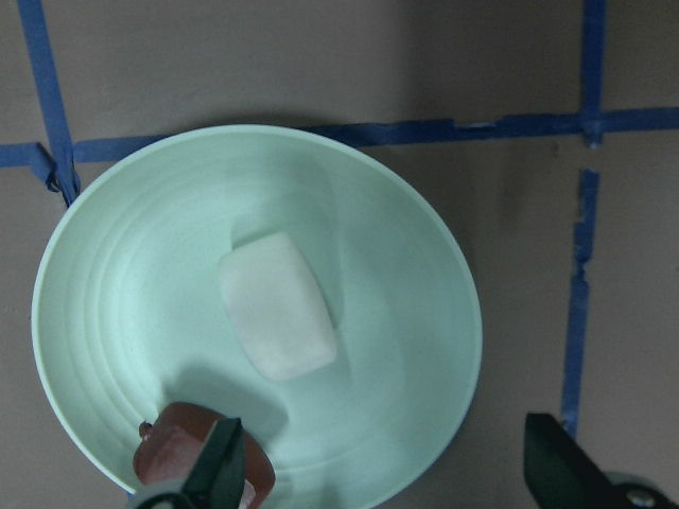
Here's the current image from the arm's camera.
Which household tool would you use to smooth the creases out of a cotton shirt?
You would use a clothes iron.

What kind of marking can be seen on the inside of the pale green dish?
It has faint curved ridges that follow its rim like rings.

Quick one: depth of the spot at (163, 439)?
21.8cm

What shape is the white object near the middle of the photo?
It is an oblong block with rounded corners.

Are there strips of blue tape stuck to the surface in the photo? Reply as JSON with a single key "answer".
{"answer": "yes"}

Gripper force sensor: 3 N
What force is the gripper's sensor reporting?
The gripper's force sensor reports 3 N.

